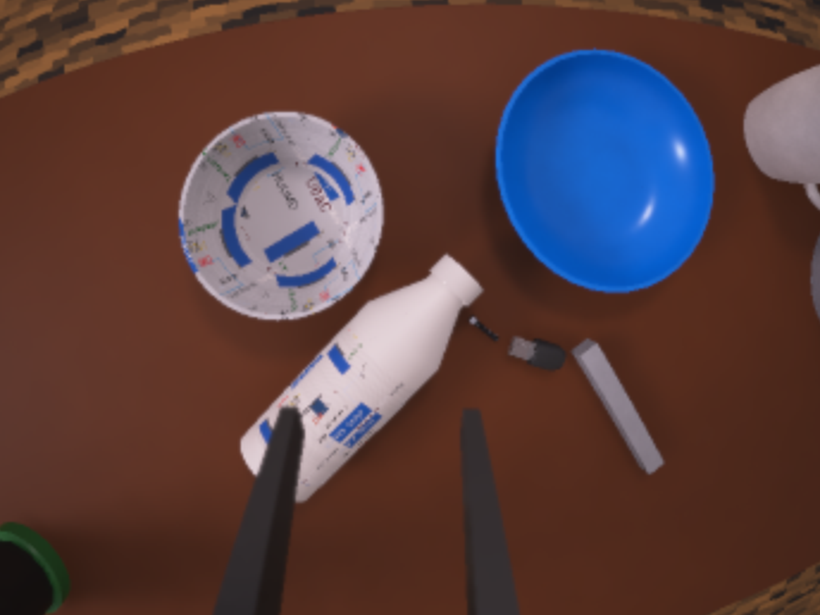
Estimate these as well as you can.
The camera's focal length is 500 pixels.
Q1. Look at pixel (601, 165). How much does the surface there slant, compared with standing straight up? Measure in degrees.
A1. Around 90°.

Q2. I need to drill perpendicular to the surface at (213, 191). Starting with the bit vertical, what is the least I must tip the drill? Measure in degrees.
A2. Around 65°.

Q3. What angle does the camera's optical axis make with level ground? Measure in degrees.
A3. Around 82°.

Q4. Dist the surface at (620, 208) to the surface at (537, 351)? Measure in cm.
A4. Around 11 cm.

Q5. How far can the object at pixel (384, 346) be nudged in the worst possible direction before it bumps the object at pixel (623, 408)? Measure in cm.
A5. Around 8 cm.

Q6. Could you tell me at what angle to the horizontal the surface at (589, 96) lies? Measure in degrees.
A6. Around 33°.

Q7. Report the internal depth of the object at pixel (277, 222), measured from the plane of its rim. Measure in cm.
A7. Around 5 cm.

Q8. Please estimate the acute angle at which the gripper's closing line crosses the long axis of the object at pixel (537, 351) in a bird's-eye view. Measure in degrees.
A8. Around 17°.

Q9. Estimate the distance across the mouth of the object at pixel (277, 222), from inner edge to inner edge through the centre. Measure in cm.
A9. Around 11 cm.

